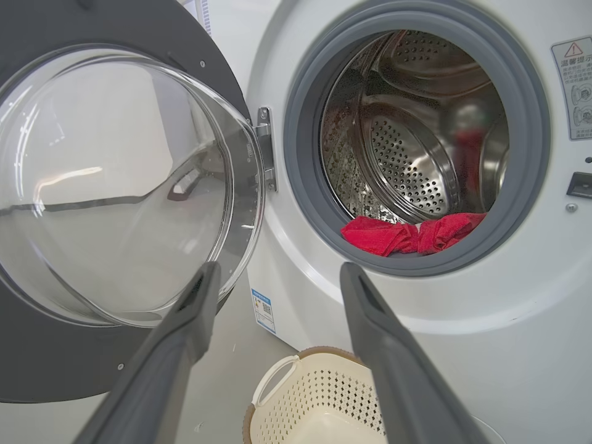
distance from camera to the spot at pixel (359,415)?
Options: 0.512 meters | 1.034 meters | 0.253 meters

0.512 meters

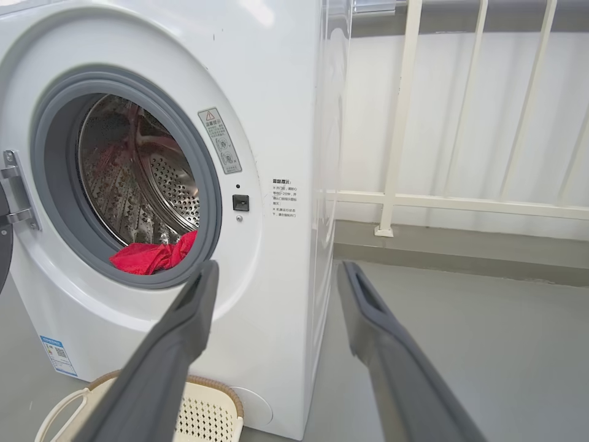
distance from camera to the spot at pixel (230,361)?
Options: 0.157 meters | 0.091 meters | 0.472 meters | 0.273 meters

0.472 meters

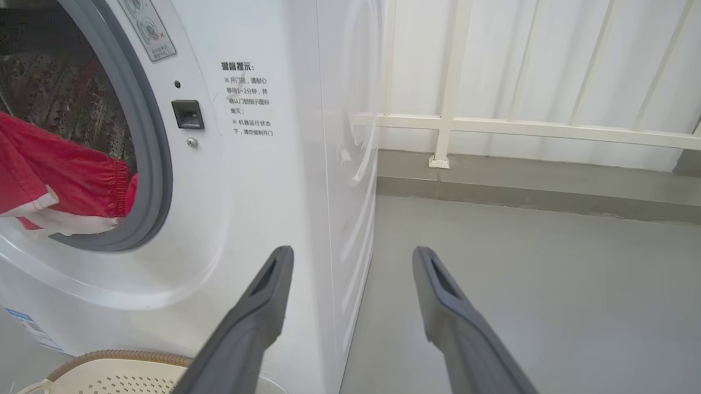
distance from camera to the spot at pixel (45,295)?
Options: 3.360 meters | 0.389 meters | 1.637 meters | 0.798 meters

0.389 meters

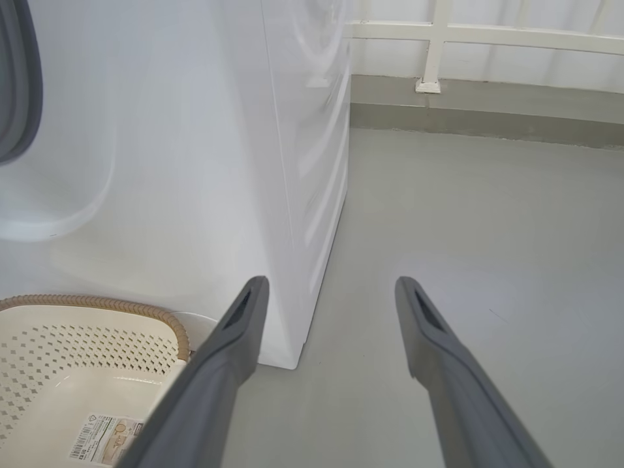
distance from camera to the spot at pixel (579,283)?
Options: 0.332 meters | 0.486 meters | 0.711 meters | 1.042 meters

0.486 meters

